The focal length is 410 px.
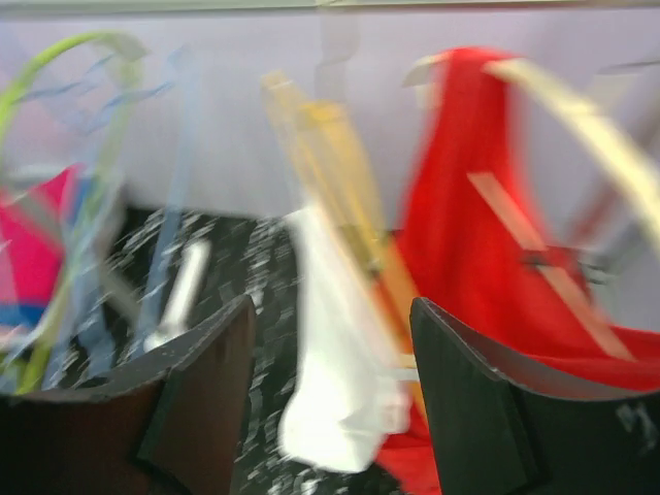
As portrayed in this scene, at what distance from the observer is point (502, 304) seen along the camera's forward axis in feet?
1.305

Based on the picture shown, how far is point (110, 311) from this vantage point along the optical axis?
71.1 cm

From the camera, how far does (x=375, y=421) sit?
38.0cm

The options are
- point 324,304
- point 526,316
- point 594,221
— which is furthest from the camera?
point 324,304

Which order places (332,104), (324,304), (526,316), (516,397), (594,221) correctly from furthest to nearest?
(332,104)
(324,304)
(526,316)
(594,221)
(516,397)

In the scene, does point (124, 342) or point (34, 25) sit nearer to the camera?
point (34, 25)

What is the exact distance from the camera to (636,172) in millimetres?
185

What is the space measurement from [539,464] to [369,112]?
0.550m

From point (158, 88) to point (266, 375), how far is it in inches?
18.16

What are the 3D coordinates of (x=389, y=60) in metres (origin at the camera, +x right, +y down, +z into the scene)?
(0.067, -0.234, 0.491)

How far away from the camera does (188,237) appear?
2.596 feet

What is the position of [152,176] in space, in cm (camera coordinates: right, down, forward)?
(-34.6, -14.3, 76.5)

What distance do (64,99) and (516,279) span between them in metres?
0.702

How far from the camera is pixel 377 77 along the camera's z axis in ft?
1.687

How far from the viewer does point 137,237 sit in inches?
31.44

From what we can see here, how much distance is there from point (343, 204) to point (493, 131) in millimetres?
149

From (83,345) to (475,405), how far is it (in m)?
0.763

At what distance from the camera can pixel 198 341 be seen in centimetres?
9.8

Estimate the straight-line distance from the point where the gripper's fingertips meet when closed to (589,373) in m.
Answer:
0.235

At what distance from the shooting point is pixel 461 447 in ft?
0.296

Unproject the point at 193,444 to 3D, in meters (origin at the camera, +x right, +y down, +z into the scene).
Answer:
(-0.030, 0.041, 0.086)

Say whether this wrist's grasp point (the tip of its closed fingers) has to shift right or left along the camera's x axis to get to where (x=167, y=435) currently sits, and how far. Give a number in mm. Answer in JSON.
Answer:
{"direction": "left", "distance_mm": 28}

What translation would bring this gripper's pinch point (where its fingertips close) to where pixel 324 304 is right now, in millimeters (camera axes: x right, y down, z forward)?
(-11, 48, 367)

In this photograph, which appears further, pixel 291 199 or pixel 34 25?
pixel 291 199

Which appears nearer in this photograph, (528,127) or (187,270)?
(528,127)

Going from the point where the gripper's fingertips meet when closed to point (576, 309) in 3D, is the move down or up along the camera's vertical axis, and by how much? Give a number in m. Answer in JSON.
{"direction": "down", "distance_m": 0.025}

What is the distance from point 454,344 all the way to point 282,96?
1.742ft
